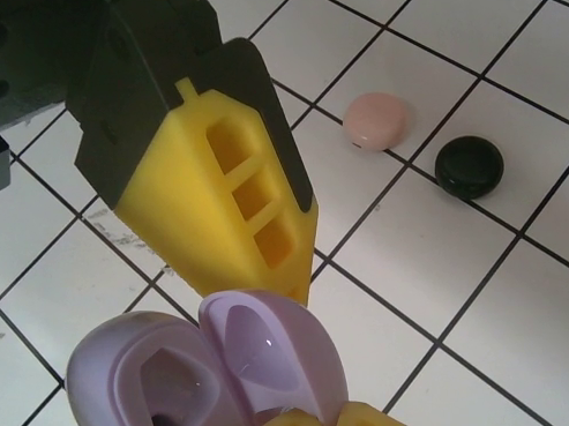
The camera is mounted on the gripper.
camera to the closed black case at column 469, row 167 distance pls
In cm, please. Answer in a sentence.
The estimated depth of the closed black case at column 469, row 167 from the camera is 32.9 centimetres.
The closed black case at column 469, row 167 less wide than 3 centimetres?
No
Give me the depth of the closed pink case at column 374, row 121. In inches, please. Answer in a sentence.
The camera sees the closed pink case at column 374, row 121 at a depth of 14.0 inches.
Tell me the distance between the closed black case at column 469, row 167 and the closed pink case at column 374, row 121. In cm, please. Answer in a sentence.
In the real scene, the closed black case at column 469, row 167 and the closed pink case at column 374, row 121 are separated by 8.1 centimetres, point to point.
